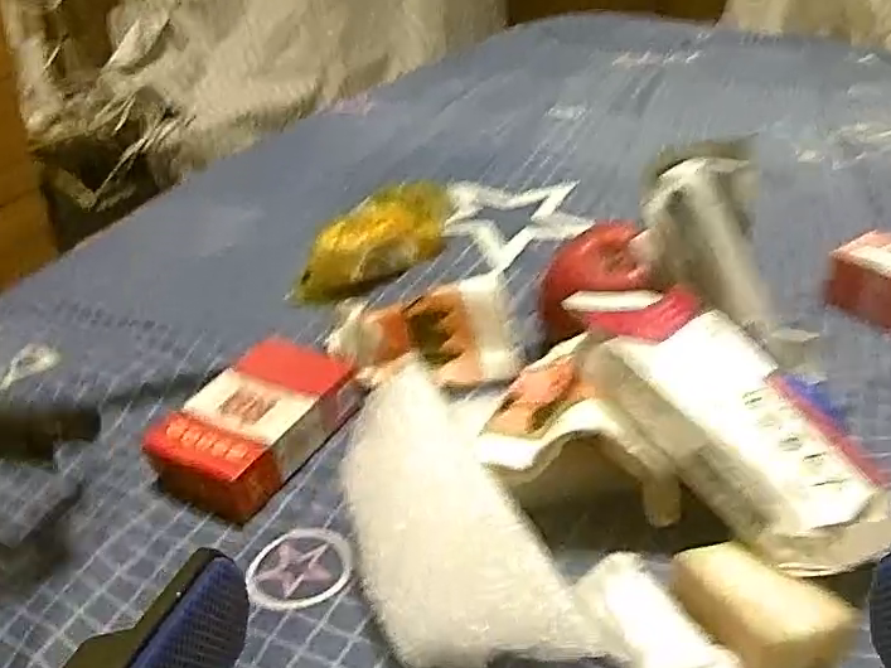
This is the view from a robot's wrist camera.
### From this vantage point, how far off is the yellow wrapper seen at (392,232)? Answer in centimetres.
Looks like 45.8 cm.

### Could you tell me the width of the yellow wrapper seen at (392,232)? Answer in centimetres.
I'd say 4.8 cm.

